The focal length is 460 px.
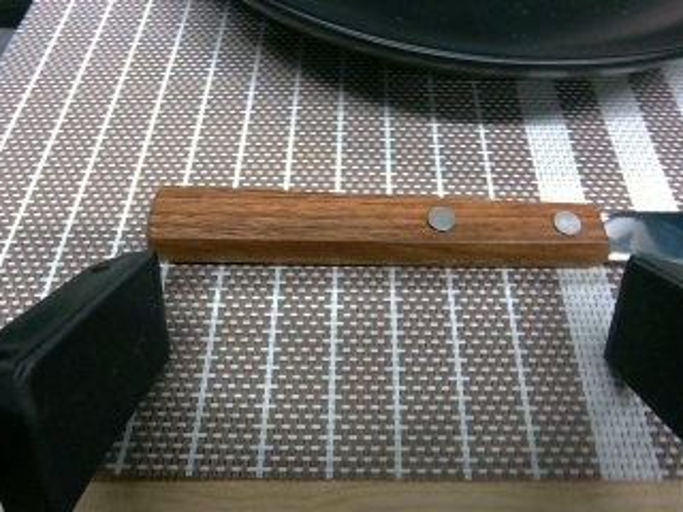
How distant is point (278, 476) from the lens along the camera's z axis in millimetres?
85

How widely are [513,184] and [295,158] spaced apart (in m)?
0.06

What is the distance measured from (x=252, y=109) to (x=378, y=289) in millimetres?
64

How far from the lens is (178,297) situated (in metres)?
0.10

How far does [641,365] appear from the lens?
0.256 ft

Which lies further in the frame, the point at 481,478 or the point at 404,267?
the point at 404,267

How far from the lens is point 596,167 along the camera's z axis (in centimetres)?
12.0

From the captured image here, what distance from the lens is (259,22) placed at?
148mm

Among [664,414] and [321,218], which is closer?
[664,414]

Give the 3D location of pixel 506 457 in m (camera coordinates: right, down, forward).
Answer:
(0.031, 0.038, 0.087)

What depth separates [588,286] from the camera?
104 millimetres

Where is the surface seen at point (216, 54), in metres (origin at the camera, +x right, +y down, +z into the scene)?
(-0.038, -0.061, 0.141)

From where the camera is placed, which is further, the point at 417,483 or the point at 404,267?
the point at 404,267

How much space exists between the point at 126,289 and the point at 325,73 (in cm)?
9.1

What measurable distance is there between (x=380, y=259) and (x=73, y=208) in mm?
77

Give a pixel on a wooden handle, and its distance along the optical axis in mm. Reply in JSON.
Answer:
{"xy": [376, 227], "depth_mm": 98}

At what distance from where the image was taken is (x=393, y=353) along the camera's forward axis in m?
0.10

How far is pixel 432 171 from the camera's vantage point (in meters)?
0.12
